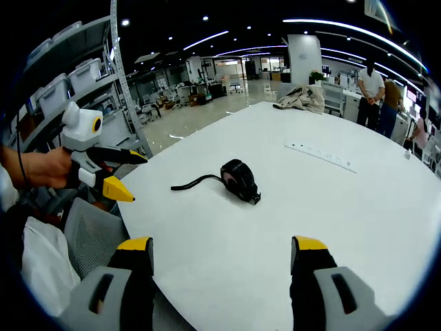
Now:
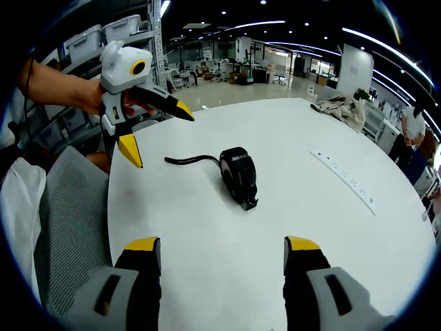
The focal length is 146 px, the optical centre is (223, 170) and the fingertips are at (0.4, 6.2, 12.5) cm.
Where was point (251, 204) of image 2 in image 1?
[257, 198]
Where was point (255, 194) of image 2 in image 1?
[256, 190]
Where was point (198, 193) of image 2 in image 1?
[212, 205]
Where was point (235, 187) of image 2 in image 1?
[241, 190]
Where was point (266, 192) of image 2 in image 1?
[263, 187]
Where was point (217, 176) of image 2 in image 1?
[221, 188]
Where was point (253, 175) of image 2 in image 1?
[251, 177]
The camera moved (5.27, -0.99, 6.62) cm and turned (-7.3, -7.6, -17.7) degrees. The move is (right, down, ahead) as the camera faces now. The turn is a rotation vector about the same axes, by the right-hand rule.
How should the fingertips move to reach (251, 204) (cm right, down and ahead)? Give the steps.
Match in image 1: (257, 198)
Lens distortion: small
Corrected for the turn = (257, 198) rotated by (7.3, 7.6, 17.7) degrees = (269, 192)
Parallax in x = 269 - 251 = 18 px
Pixels from centre = 269 - 223 = 46 px
Depth = (focal length × move right - pixels from centre × move ahead) / parallax = (146 × 5.27 - 46 × 6.62) / 18 = (769.42 - 304.52) / 18 = 464.9 / 18 = 25.8 cm
Right of the camera ≈ 5.1 cm
Down from the camera ≈ 6.2 cm
Offset = (right, down, depth) - fingertips = (5.1, 6.2, 25.8) - (0.4, 6.2, 12.5) = (4.7, 0.0, 13.3) cm
Between the fingers? no
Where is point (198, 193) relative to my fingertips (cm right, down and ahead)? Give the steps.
Match in image 1: (212, 205)
Lens distortion: small
Corrected for the turn = (212, 205) rotated by (7.3, 7.6, 17.7) degrees = (224, 184)
Parallax in x = 224 - 198 = 26 px
Pixels from centre = 224 - 223 = 1 px
Depth = (focal length × move right - pixels from centre × move ahead) / parallax = (146 × 5.27 - 1 × 6.62) / 26 = (769.42 - 6.62) / 26 = 762.8 / 26 = 29.3 cm
Right of the camera = (x - centre x) × depth / focal length = (198 - 223) × 29.3 / 146 = -5.0 cm
Down from the camera = (y - centre y) × depth / focal length = (193 - 170) × 29.3 / 146 = 4.6 cm
Offset = (right, down, depth) - fingertips = (-5.0, 4.6, 29.3) - (0.4, 6.2, 12.5) = (-5.4, -1.6, 16.8) cm
Between the fingers? no
